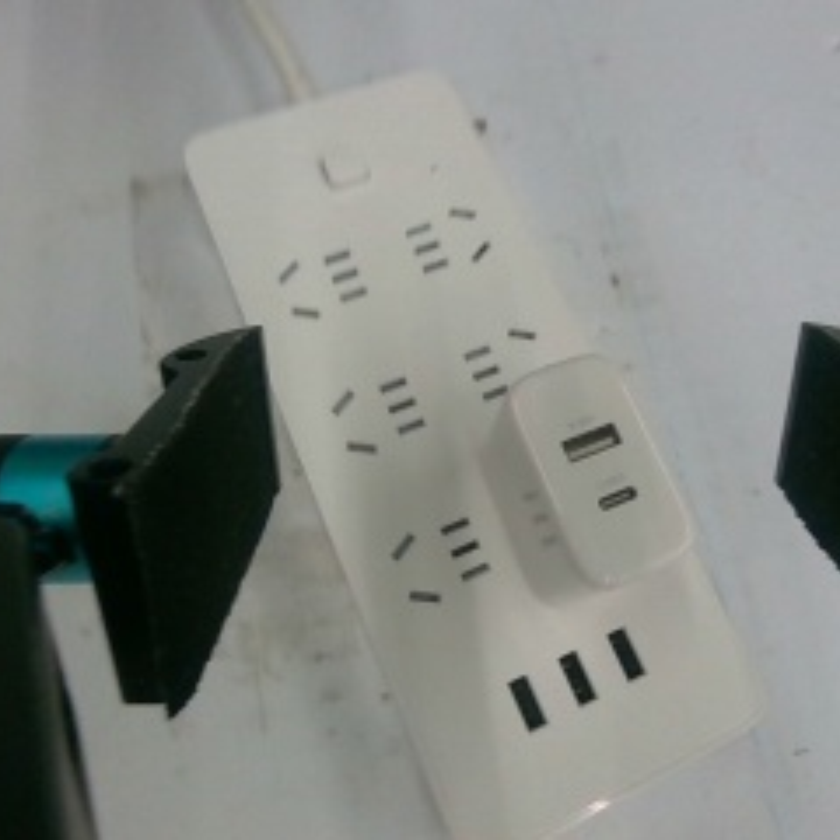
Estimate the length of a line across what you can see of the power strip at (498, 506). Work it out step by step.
Actual span ≈ 21.0 cm
Endpoints: (332, 98), (615, 791)
Apparent span = sqrt((615 - 332)^2 + (791 - 98)^2) = 749 px
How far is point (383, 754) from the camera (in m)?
0.21
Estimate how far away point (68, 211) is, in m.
0.25
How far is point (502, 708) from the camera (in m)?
0.18
